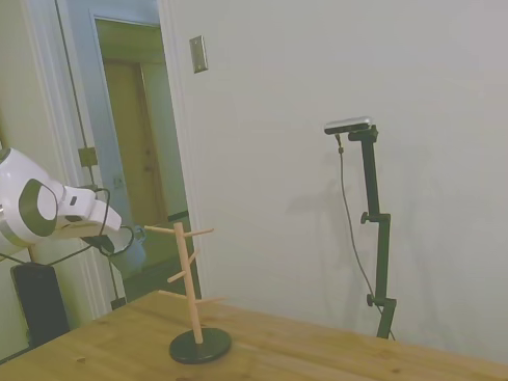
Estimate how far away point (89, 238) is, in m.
0.926
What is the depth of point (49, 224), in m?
0.712
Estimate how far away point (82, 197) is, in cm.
81.0
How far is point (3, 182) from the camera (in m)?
0.693
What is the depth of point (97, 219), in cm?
81.6
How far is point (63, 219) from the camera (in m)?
0.806
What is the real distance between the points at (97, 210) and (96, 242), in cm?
13.8
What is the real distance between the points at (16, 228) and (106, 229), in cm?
20.5
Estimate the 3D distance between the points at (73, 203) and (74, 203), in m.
0.002
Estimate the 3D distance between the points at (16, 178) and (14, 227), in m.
0.090
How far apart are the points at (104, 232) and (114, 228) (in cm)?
3.2
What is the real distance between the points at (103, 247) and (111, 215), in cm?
13.9
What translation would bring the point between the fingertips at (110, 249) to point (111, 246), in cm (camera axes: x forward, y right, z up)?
-1.2, 0.6, 0.8
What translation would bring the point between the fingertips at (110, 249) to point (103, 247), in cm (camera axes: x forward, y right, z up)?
-3.0, -0.9, 0.5
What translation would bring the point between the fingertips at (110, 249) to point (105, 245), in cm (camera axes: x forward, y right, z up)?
-3.9, -0.2, 1.0
